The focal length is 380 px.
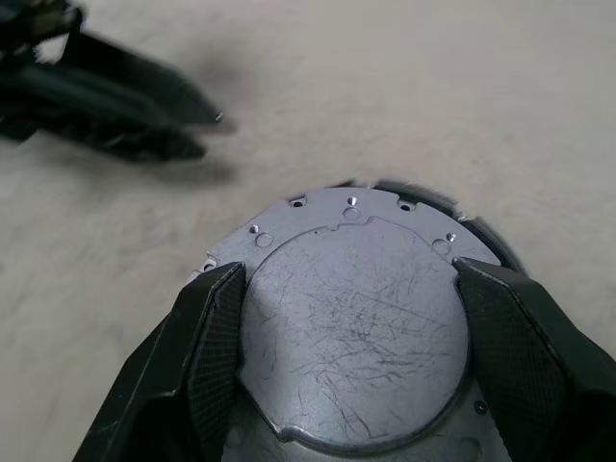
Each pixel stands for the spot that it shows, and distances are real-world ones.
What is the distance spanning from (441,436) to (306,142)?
0.467ft

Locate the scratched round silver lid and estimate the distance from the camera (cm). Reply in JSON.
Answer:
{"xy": [353, 327], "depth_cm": 9.2}

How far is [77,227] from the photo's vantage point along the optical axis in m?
0.161

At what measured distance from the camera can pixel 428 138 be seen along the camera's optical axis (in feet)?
0.611

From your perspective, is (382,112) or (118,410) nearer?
(118,410)

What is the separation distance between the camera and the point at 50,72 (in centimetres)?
13.1

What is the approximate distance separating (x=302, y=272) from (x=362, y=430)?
4.0 cm

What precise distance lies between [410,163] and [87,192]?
0.150 m

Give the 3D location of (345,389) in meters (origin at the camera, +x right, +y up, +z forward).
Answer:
(0.009, -0.034, 0.083)

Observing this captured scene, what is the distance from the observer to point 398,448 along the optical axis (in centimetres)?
7.7

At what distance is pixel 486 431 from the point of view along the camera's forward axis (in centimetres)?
8.0

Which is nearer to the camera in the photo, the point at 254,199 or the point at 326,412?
the point at 326,412

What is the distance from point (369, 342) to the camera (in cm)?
8.9

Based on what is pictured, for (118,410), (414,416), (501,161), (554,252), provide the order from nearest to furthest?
(118,410) < (414,416) < (554,252) < (501,161)

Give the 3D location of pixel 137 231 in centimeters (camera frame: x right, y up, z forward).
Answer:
(-6.9, 0.1, 15.9)

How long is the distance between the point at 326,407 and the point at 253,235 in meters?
0.051

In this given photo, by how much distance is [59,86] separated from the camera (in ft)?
0.424

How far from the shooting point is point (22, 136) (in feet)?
0.472
